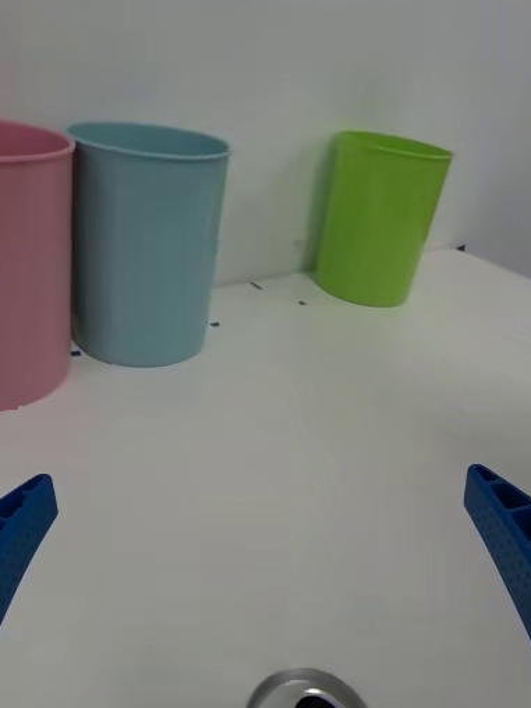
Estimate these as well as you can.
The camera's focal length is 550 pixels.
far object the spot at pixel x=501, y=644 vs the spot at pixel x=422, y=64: the spot at pixel x=422, y=64
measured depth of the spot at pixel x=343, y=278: 80.4 cm
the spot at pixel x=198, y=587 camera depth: 36.7 cm
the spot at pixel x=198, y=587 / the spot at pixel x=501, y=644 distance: 20.1 cm
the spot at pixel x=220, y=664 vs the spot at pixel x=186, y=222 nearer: the spot at pixel x=220, y=664
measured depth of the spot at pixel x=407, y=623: 36.6 cm
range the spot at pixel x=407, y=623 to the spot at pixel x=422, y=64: 77.2 cm
